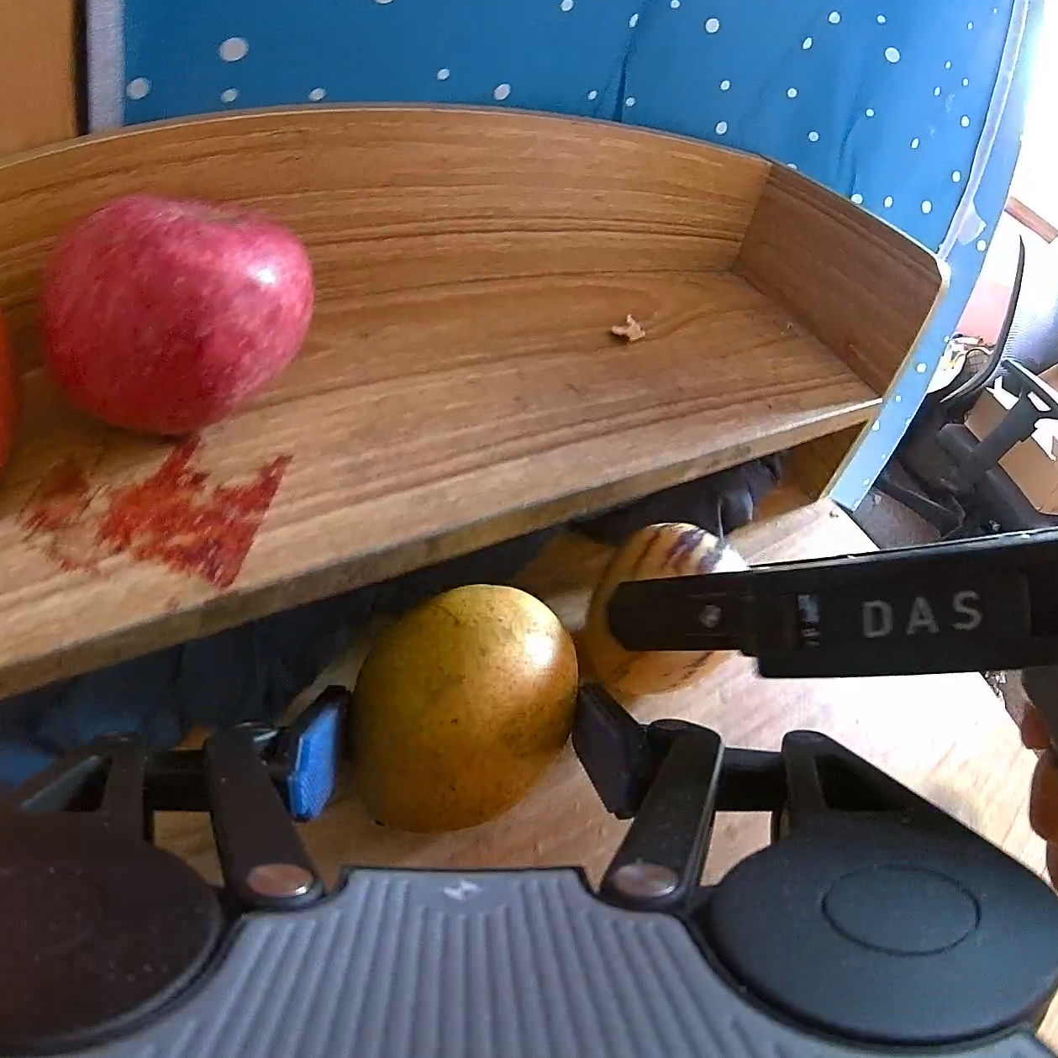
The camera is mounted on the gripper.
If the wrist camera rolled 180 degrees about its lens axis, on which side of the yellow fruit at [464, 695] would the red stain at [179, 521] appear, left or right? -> right
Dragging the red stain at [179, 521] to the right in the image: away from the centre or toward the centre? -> toward the centre
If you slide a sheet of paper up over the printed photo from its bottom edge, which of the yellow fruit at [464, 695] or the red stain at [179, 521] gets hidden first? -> the yellow fruit
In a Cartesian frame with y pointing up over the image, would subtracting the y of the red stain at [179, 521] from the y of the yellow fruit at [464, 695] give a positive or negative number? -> negative
